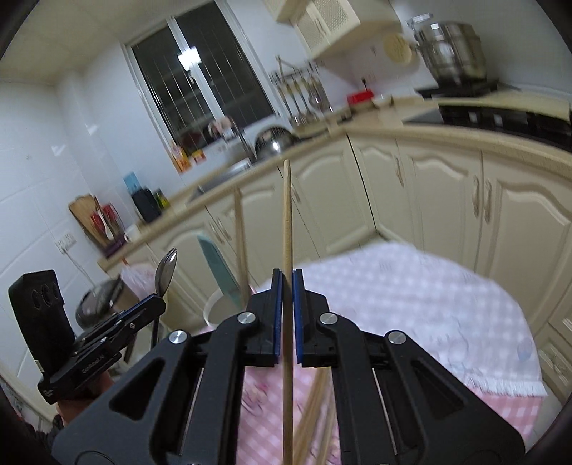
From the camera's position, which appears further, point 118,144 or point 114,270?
point 118,144

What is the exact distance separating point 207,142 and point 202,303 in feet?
3.93

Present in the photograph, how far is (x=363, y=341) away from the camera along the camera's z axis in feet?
0.21

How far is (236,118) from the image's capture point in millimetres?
1581

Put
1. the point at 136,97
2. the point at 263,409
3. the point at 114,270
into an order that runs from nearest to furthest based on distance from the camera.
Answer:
the point at 263,409 → the point at 114,270 → the point at 136,97

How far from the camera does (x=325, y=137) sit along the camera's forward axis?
112.2 centimetres

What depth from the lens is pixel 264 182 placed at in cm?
113.1

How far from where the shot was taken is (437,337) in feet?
0.65

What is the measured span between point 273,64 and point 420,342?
1.81 m

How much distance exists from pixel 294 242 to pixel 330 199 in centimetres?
32.7

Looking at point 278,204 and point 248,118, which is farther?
point 248,118

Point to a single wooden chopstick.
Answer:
[287,222]

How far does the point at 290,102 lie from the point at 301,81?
0.20 m

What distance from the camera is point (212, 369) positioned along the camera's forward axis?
0.05m

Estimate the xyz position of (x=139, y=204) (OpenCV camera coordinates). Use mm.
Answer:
(-973, -104, 1211)

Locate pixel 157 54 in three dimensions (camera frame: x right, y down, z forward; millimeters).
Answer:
(-1068, -1360, 1182)

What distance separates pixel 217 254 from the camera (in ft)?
0.89

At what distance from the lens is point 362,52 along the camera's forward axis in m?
1.23

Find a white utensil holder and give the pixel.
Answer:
(218,311)
